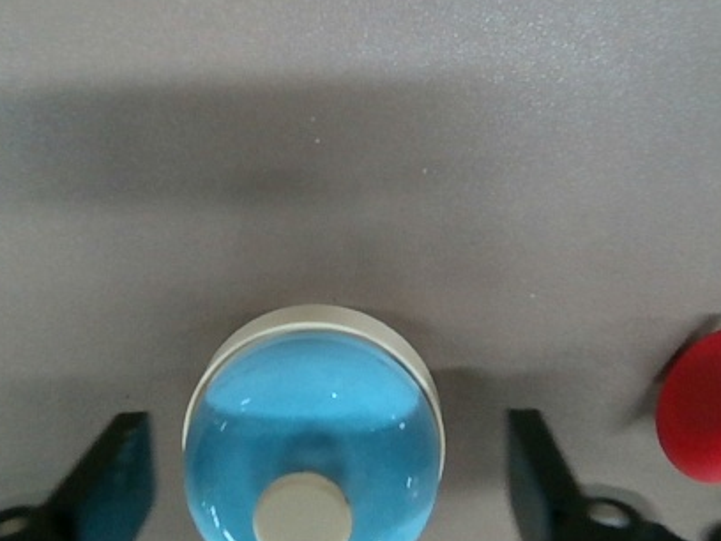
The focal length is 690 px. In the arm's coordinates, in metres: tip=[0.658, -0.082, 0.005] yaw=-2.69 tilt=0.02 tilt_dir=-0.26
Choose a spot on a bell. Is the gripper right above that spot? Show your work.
Bell: pixel (313, 449)
Spot straight below the gripper: (328, 430)
Gap right in the image ≈ -0.002 m
Gap up in the image ≈ 0.008 m, ignoring height (the point only appears below the landing spot because of the viewpoint)
Image right, in the arm's axes = (cos(yaw), sin(yaw)) = (cos(-2.69), sin(-2.69)) = (-0.900, -0.436)
Image up, in the arm's axes = (-sin(yaw), cos(yaw)) = (0.436, -0.900)
Move = gap right × image right + gap up × image up = -0.002 × (-0.900, -0.436) + 0.008 × (0.436, -0.900) = (0.005, -0.006) m
New position = tip + move = (0.658, -0.082) + (0.005, -0.006) = (0.663, -0.088) m
Distance to move = √(0.005² + (-0.006)²) = 0.008 m
Lined up (within 0.02 m)? 0.008 < 0.02, so yes
